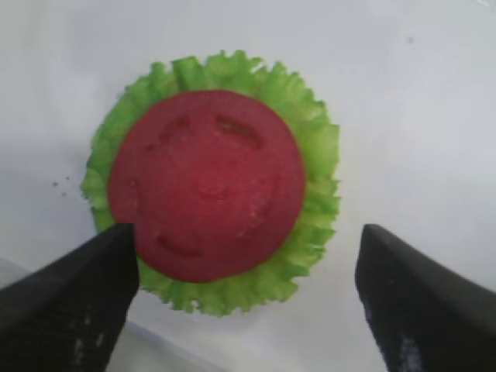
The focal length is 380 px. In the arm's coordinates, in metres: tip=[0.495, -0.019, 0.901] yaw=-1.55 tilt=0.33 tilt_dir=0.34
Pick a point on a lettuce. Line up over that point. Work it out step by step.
Lettuce: at (314, 139)
Going straight down, the gripper lands at: (257, 229)
Error right in the picture ~ 0.023 m
Error up in the picture ~ 0.038 m
Picture right, in the arm's axes = (cos(yaw), sin(yaw)) = (cos(-1.55), sin(-1.55)) = (0.021, -1.000)
Picture up, in the arm's axes = (-sin(yaw), cos(yaw)) = (1.000, 0.021)
Move = error right * picture right + error up * picture up = 0.023 * (0.021, -1.000) + 0.038 * (1.000, 0.021) = (0.038, -0.022) m
Goal = tip + move = (0.495, -0.019) + (0.038, -0.022) = (0.533, -0.041) m
Length of the move = sqrt(0.038**2 + (-0.022)**2) = 0.044 m
Lined up to begin with (within 0.02 m)? 0.044 >= 0.02, so no
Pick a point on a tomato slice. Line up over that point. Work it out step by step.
Tomato slice: at (205, 182)
Going straight down, the gripper lands at: (257, 229)
Error right in the picture ~ -0.022 m
Error up in the picture ~ 0.019 m
Picture right, in the arm's axes = (cos(yaw), sin(yaw)) = (cos(-1.55), sin(-1.55)) = (0.021, -1.000)
Picture up, in the arm's axes = (-sin(yaw), cos(yaw)) = (1.000, 0.021)
Move = error right * picture right + error up * picture up = -0.022 * (0.021, -1.000) + 0.019 * (1.000, 0.021) = (0.019, 0.022) m
Goal = tip + move = (0.495, -0.019) + (0.019, 0.022) = (0.514, 0.003) m
Length of the move = sqrt(0.019**2 + 0.022**2) = 0.029 m
Lined up to begin with (within 0.02 m)? 0.029 >= 0.02, so no
